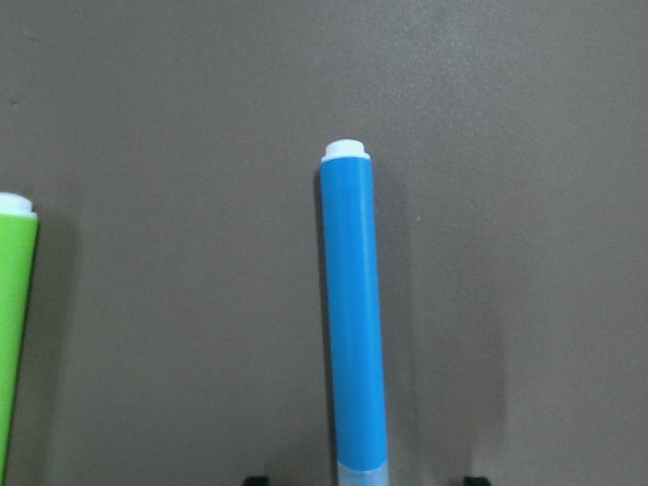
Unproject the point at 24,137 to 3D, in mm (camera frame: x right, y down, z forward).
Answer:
(-93, -32, 144)

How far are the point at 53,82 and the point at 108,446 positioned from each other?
0.115m

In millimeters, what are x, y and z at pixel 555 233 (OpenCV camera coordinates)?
(75, -3, 151)

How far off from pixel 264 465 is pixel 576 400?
102 millimetres

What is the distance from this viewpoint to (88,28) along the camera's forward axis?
14.6cm

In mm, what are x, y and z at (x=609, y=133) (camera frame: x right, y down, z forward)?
(93, -35, 152)

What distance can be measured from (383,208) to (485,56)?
0.195ft

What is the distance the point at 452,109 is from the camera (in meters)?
0.150

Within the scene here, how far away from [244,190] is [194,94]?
0.112 feet

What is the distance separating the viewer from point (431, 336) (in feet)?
0.490

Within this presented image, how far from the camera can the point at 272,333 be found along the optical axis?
0.483ft

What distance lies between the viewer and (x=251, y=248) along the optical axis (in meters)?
0.147

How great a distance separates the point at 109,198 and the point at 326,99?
0.245 feet

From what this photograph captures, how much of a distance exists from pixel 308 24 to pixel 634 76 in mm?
108

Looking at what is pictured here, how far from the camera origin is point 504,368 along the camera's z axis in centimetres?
15.0

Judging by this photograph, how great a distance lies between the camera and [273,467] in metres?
0.147

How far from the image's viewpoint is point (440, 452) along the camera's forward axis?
0.149 meters

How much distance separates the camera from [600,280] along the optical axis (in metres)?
0.152
